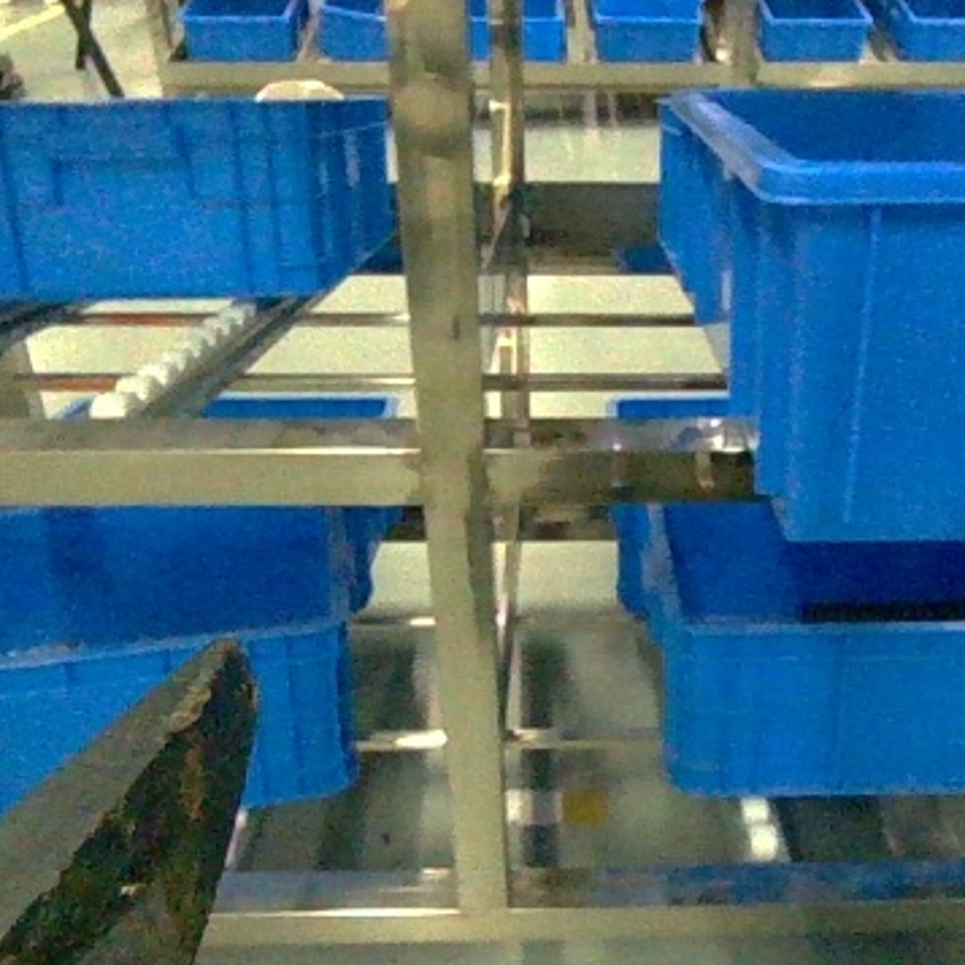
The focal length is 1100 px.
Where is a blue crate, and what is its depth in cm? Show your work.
Position in the image: (144, 195)
Edges: (155, 101), (158, 295)
Apparent size = sqrt((158 - 155)^2 + (295 - 101)^2) = 194 px
Real size: about 15.8 cm
Depth = focal length * real size / apparent size = 1100 * 15.8 / 194 = 89.6 cm
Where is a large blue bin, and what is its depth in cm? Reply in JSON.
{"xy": [828, 669], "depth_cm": 85.9}
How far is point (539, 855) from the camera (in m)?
1.161
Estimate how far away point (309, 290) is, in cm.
92.9
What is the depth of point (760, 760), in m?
0.891
